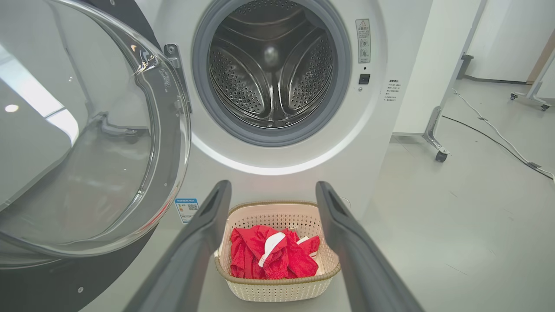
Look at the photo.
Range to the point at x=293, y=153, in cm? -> It's roughly 53 cm from the lens.
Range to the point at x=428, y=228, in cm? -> It's roughly 68 cm from the lens.
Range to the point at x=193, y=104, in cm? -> It's roughly 46 cm from the lens.
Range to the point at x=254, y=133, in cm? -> It's roughly 51 cm from the lens.
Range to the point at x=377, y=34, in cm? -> It's roughly 39 cm from the lens.
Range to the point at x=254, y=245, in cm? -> It's roughly 48 cm from the lens.
